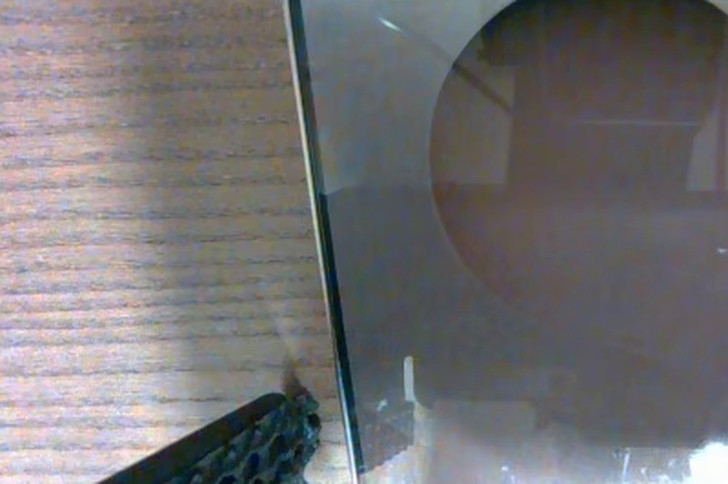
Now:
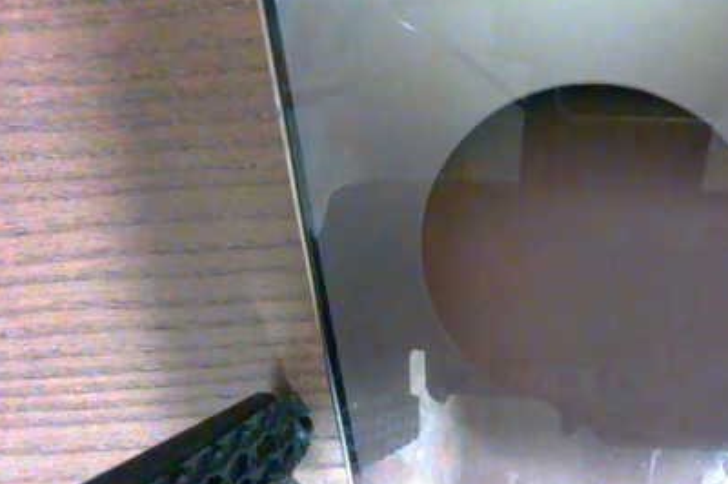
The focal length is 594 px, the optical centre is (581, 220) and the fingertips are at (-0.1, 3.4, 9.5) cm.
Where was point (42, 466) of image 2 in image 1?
[63, 463]
